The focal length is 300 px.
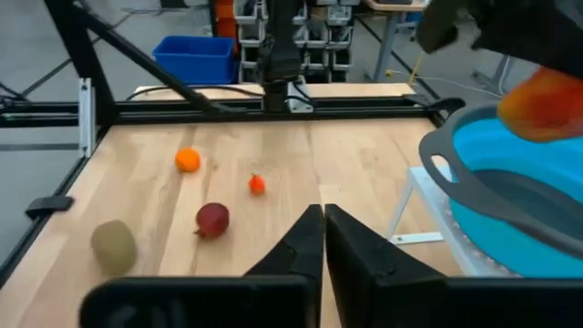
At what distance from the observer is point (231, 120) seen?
0.66m

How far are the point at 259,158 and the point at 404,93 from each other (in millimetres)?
456

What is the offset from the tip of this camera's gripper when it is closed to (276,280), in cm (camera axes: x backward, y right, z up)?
(7.4, -1.3, 0.5)

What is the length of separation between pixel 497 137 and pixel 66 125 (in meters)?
0.77

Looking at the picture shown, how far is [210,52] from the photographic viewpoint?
2449 millimetres

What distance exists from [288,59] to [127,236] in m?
0.42

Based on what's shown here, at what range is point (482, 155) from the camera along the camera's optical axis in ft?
1.02

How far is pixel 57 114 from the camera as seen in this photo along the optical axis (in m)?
0.63

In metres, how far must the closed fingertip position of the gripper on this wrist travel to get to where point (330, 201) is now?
0.39

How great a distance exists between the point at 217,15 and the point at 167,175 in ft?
7.68

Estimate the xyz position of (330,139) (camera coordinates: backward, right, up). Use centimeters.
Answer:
(-62.8, 7.9, 5.4)

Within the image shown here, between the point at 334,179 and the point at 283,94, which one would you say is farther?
the point at 283,94

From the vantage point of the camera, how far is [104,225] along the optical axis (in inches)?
15.15

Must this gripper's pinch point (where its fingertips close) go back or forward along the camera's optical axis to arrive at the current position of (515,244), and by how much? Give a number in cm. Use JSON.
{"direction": "forward", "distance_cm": 11.0}

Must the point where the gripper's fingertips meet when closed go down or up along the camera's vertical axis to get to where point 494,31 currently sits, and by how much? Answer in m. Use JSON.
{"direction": "up", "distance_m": 0.102}

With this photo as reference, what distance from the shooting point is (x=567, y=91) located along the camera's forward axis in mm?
189

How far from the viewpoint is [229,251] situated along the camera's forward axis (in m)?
0.41

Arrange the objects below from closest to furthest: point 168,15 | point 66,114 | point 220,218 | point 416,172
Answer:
1. point 416,172
2. point 220,218
3. point 66,114
4. point 168,15

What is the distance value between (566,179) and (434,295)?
1.211ft

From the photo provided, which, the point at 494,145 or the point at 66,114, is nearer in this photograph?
the point at 494,145

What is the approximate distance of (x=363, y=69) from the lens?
2.86 m

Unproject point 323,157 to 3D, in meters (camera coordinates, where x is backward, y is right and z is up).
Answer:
(-0.581, 0.061, 0.016)

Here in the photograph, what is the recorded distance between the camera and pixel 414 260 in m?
0.07

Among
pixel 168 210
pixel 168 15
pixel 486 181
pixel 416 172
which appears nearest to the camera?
pixel 486 181

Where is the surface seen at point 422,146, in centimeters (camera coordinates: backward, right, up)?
(-24.9, 10.9, 1.6)

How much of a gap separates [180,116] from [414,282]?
669 millimetres

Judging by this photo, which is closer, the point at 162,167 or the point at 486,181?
the point at 486,181
